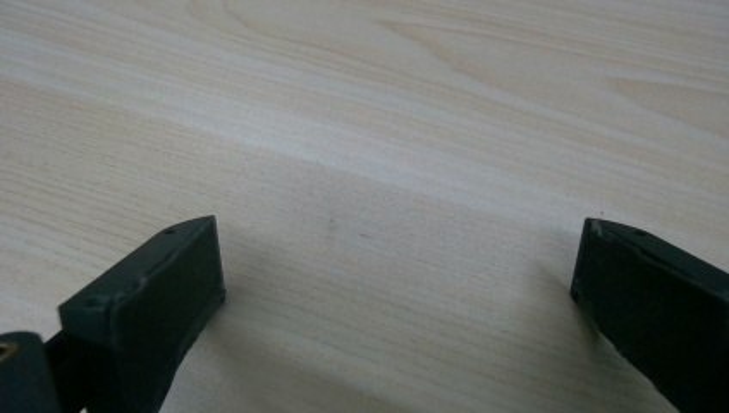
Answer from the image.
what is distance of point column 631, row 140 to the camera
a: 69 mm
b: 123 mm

b: 123 mm

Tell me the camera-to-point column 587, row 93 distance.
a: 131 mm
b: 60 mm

a: 131 mm

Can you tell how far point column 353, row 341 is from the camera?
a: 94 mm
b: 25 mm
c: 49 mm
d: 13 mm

a: 94 mm

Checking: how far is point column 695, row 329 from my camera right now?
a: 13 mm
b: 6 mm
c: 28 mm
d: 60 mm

d: 60 mm

